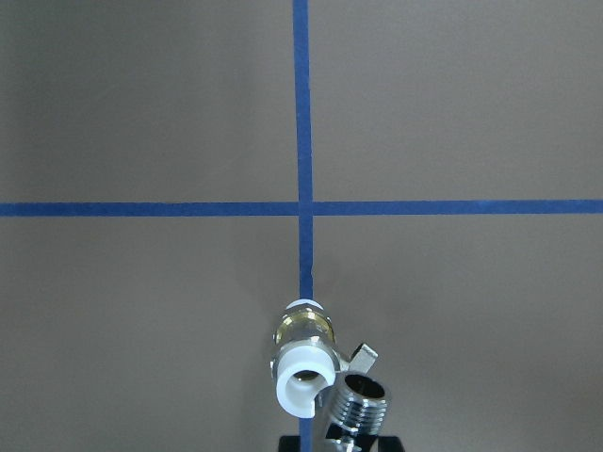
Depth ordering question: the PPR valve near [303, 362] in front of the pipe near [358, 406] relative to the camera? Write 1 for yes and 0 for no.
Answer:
0
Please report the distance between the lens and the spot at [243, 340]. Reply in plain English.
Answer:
It's about 327 millimeters away.
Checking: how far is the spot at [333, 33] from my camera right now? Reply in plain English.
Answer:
The depth is 289 millimeters.
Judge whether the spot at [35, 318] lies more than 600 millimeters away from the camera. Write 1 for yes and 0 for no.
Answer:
0
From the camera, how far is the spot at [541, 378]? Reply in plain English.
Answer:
That's 329 millimeters.
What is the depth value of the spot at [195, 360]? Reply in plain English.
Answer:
I'd say 330 millimeters.
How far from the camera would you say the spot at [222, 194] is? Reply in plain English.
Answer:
About 308 millimeters from the camera.
